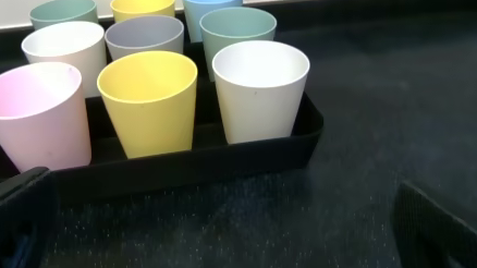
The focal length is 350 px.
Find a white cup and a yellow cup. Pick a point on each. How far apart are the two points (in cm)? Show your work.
White cup: pixel (260, 68), depth ≈ 30.0 cm
Yellow cup: pixel (146, 81), depth ≈ 28.9 cm
Offset in the image plane ≈ 9.6 cm
Depth offset = 30.0 − 28.9 = 1.1 cm
Straight-line distance = √(offset in the image plane² + depth offset²) = √(9.6² + 1.1²) = 9.7 cm
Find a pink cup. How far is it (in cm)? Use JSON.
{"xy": [31, 101], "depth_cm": 28.5}
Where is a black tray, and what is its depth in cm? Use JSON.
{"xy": [115, 177], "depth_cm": 26.5}
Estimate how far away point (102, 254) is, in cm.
24.0
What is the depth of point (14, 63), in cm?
47.3
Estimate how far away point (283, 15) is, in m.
0.49
